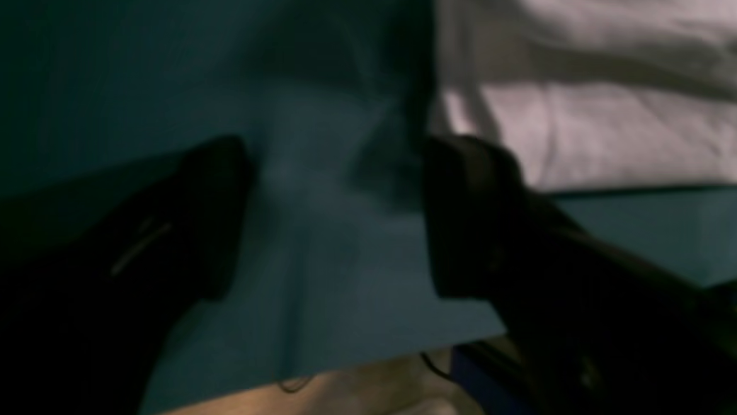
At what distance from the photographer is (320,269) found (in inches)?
5.18

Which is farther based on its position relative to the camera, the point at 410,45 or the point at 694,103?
the point at 694,103

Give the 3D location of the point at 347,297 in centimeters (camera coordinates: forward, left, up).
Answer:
(13.9, 0.8, -3.2)

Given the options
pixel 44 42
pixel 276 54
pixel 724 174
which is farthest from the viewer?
pixel 724 174

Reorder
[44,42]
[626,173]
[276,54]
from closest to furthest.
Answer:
[44,42] → [276,54] → [626,173]

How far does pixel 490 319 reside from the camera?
17.7cm

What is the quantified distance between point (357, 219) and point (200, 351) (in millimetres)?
65

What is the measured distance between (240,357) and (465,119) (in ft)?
0.369

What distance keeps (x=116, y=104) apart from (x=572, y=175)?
0.175 metres

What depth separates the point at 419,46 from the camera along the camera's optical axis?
0.430 ft

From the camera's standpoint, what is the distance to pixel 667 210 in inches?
8.92

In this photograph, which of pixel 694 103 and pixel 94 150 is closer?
pixel 94 150

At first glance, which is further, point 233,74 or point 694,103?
point 694,103

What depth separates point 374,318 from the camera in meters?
0.147

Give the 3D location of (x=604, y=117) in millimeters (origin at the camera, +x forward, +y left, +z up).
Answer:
(181, -108, 41)

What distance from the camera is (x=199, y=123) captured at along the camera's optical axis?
0.339ft

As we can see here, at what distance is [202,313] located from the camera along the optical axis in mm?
115

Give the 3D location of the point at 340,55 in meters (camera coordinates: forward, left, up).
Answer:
(0.119, 0.009, 0.048)

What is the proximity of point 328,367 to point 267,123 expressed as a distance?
0.294 feet

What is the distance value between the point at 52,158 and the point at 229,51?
0.052m

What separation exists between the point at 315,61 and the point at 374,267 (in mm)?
74

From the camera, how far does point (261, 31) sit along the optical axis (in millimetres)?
106

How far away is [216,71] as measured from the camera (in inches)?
4.05
